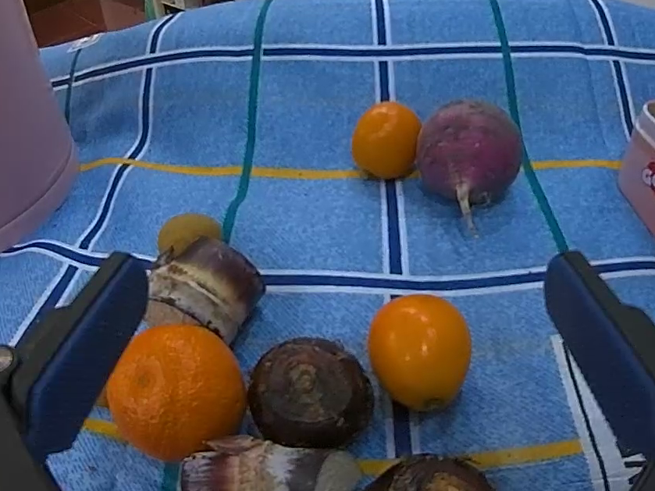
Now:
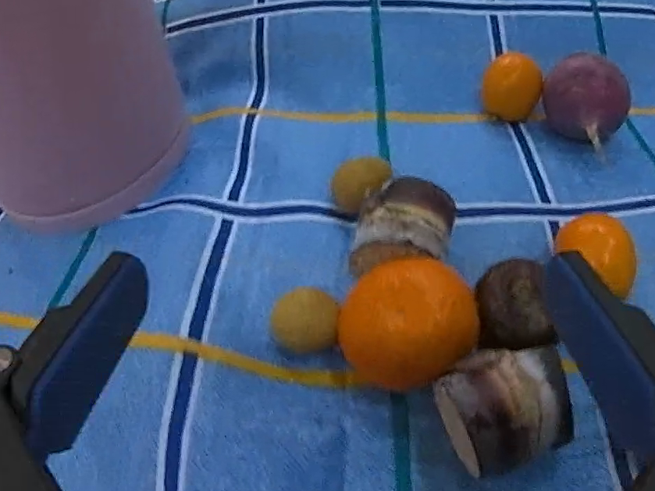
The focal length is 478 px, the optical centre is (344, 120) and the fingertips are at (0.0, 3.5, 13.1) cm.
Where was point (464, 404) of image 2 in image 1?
[189, 482]
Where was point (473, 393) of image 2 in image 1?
[204, 475]
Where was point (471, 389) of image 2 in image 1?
[205, 470]
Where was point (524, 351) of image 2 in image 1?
[286, 446]
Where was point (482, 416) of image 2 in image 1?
out of view
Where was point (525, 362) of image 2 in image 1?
[275, 457]
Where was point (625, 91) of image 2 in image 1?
[513, 144]
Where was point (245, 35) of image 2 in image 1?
[135, 85]
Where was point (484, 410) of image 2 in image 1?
out of view
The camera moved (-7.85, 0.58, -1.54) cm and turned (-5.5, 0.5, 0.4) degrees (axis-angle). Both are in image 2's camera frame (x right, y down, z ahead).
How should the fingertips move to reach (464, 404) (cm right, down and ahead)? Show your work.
Match in image 1: (189, 482)
Lens distortion: too large to triangulate
Depth by eye ≈ 11.6 cm
Right of the camera ≈ 3.4 cm
Down from the camera ≈ 8.1 cm
Offset = (right, down, depth) − fingertips = (3.4, 8.1, 11.6) − (0.0, 3.5, 13.1) = (3.4, 4.6, -1.5) cm
Is that point where the fingertips would close? no
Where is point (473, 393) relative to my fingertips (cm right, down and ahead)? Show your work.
Match in image 1: (204, 475)
Lens distortion: too large to triangulate
Depth by eye ≈ 11.9 cm
Right of the camera ≈ 3.7 cm
Down from the camera ≈ 7.9 cm
Offset = (right, down, depth) − fingertips = (3.7, 7.9, 11.9) − (0.0, 3.5, 13.1) = (3.7, 4.4, -1.2) cm
Is that point where the fingertips would close? no
